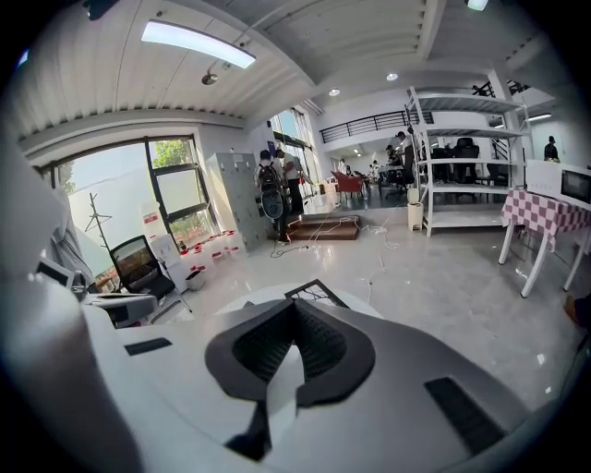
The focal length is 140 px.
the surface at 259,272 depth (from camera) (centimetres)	179.6
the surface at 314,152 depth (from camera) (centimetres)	546.5
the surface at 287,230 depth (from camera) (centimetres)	281.7
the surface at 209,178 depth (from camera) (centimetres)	226.1
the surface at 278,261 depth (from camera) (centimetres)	193.0
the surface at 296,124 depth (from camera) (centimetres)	505.6
